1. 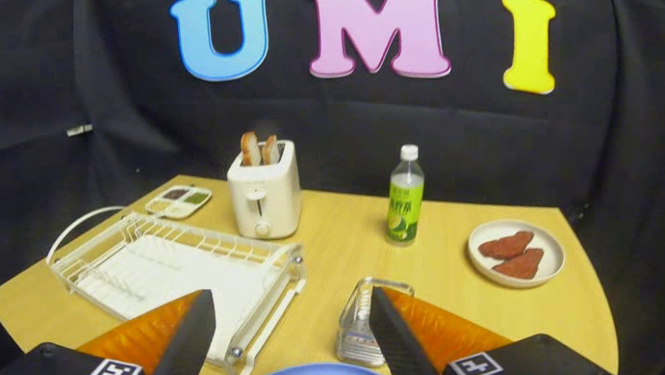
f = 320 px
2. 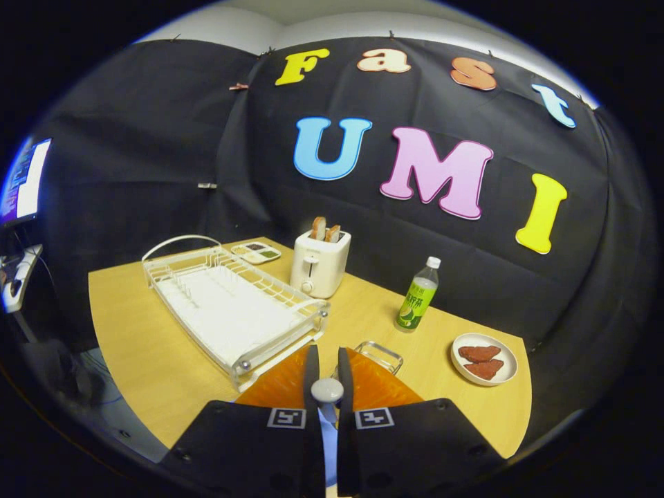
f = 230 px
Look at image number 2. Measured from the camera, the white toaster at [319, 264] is 52.9 cm away.
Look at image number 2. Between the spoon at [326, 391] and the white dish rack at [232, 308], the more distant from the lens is the white dish rack.
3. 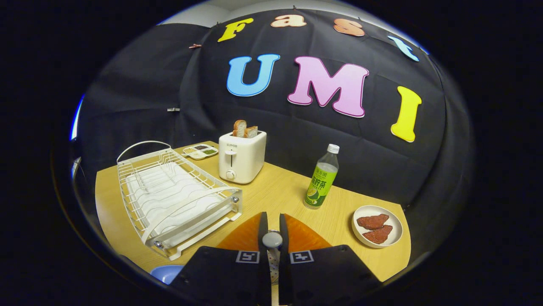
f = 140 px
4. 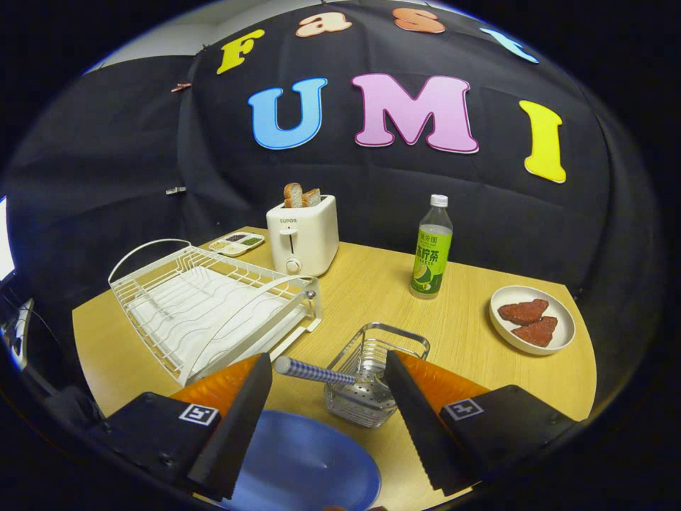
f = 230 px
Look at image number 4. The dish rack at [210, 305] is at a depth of 37.5 cm.
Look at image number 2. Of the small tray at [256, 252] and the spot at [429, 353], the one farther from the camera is the small tray at [256, 252].
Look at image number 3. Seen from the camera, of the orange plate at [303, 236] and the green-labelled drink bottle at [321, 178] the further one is the green-labelled drink bottle.
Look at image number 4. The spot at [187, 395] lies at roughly 7.1 cm from the camera.
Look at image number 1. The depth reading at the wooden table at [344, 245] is 59.9 cm.
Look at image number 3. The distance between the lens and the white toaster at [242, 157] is 38.7 cm.
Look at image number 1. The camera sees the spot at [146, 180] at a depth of 96.8 cm.
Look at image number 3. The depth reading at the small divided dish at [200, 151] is 59.1 cm.
